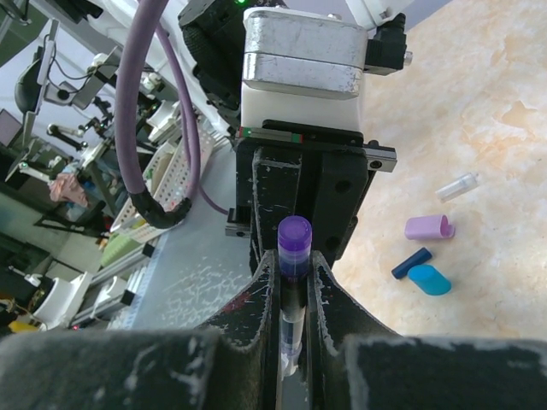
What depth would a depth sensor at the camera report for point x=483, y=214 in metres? 0.323 m
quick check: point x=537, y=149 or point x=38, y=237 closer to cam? point x=537, y=149
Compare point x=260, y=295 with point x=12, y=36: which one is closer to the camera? point x=260, y=295
